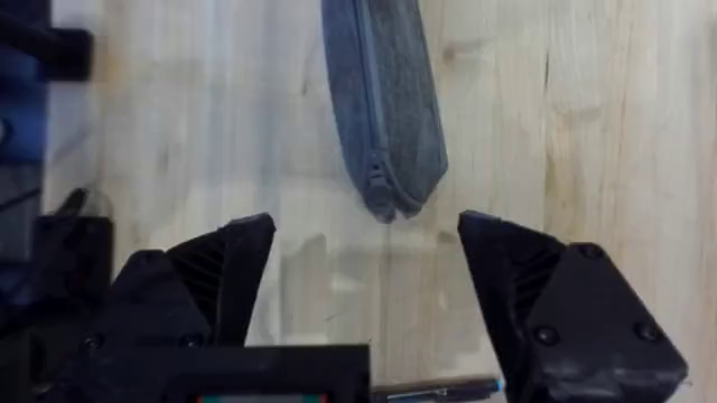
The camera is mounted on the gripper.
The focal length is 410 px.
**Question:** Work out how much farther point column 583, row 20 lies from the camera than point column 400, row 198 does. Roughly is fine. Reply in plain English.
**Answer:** Point column 583, row 20 sits 7 centimeters further back.

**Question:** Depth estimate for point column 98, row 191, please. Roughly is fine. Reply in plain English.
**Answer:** Approximately 37 centimeters.

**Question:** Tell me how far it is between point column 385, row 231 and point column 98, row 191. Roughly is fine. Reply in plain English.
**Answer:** Straight line: 26 centimeters.

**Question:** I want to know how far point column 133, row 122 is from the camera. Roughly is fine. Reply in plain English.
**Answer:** Roughly 37 centimeters from the viewpoint.

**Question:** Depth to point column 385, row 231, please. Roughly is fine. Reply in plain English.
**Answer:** Looks like 36 centimeters.

